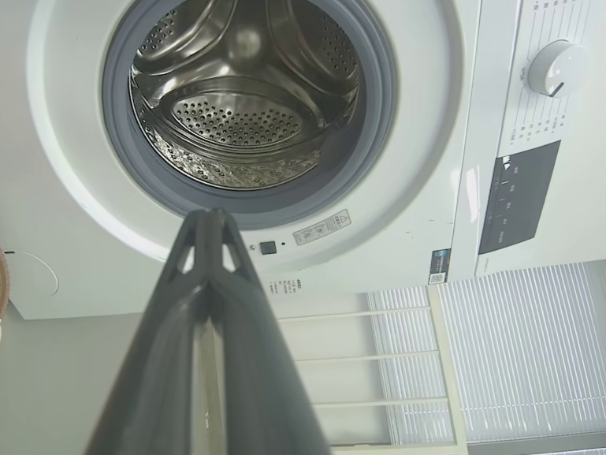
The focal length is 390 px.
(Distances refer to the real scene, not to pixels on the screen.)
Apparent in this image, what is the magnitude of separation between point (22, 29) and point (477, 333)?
2.123 meters

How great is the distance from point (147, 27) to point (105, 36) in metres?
0.049

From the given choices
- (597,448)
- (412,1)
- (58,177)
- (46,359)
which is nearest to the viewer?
(412,1)

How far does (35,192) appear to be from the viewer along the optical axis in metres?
0.460

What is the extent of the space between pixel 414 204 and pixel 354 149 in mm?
107

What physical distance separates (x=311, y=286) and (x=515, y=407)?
1.822 meters

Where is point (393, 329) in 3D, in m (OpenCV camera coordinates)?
(0.425, 0.491, 2.045)

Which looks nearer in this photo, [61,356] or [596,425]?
[61,356]

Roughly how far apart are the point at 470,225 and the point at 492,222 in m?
0.030

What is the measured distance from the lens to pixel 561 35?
1.418 feet

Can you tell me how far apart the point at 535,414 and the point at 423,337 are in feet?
1.847

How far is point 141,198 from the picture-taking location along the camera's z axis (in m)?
0.503

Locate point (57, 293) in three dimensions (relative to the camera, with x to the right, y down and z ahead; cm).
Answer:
(-40.3, 11.3, 58.3)

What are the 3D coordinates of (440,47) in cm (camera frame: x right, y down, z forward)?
(14.1, -18.6, 41.6)

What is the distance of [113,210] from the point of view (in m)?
0.507

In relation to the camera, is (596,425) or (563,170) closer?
(563,170)

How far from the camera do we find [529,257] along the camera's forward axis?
62.9cm

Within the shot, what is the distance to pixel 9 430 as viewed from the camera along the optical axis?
0.598 m

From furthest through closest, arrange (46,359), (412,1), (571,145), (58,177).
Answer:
(46,359) > (571,145) > (58,177) > (412,1)

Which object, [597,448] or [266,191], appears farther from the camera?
[597,448]

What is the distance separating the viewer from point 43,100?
40.1 centimetres

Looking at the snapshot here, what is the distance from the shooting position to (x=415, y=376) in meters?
2.022

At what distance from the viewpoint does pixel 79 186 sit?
1.557ft
